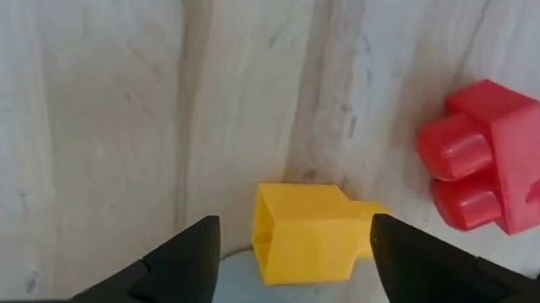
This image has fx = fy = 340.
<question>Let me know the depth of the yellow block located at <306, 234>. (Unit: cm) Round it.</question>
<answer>13 cm</answer>
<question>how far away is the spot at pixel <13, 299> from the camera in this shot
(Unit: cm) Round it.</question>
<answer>15 cm</answer>
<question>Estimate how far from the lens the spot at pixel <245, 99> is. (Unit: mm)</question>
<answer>137 mm</answer>
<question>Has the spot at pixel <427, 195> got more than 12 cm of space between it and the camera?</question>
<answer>yes</answer>
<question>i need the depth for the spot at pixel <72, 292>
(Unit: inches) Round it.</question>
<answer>6 in</answer>
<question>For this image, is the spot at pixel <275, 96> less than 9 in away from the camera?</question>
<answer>yes</answer>
